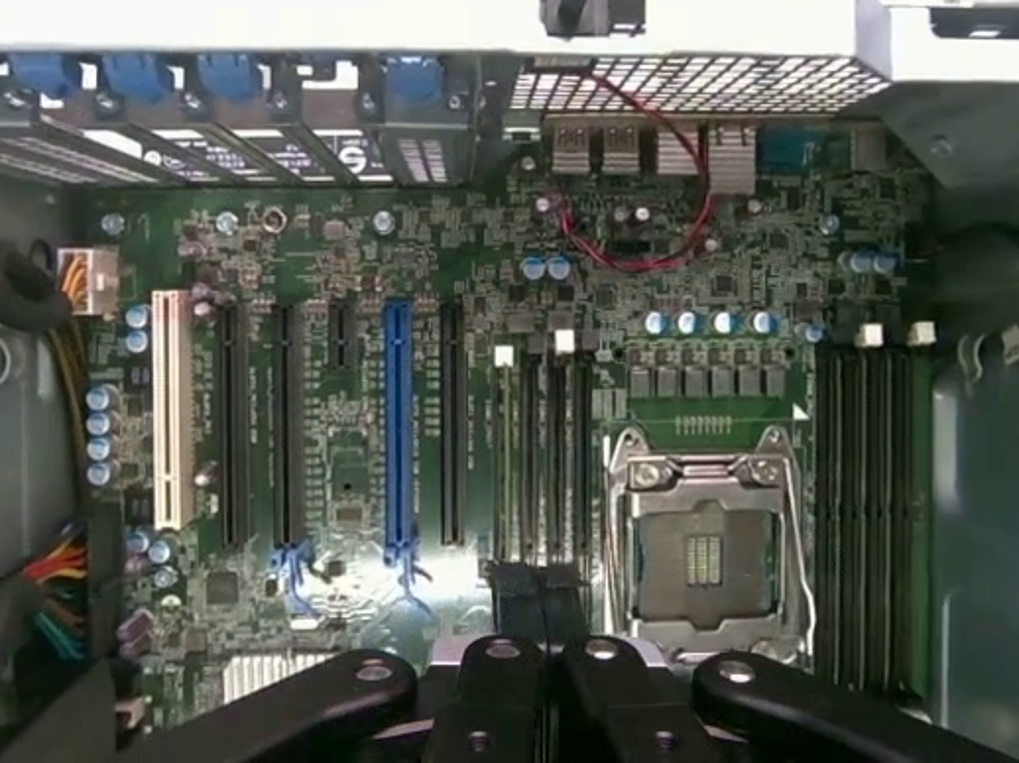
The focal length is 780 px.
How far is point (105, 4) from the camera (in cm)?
13.9
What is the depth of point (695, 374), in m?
0.292
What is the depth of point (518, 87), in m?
0.230
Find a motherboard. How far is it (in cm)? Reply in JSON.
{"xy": [374, 394], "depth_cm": 29.3}
